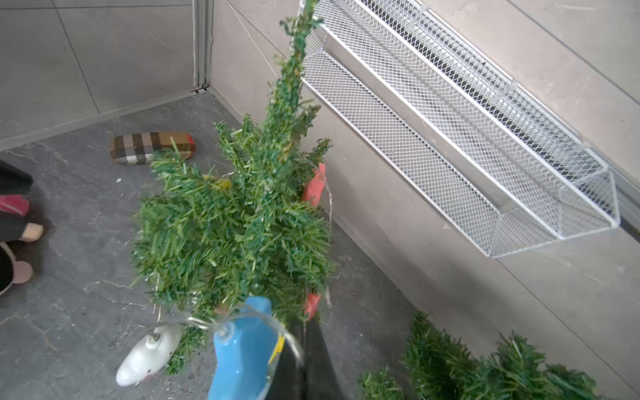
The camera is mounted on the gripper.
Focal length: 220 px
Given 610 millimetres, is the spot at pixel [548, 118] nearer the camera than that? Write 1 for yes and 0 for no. 1
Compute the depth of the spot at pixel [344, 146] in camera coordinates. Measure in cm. It's about 52.1 centimetres away.
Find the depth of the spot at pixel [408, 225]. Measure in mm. Approximately 517 millimetres.
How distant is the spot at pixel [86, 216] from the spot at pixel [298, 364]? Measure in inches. I get 20.6 inches.
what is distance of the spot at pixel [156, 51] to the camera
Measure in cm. The camera is 56.4 centimetres from the spot at pixel [156, 51].
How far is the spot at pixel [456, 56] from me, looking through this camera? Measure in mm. About 308 millimetres.
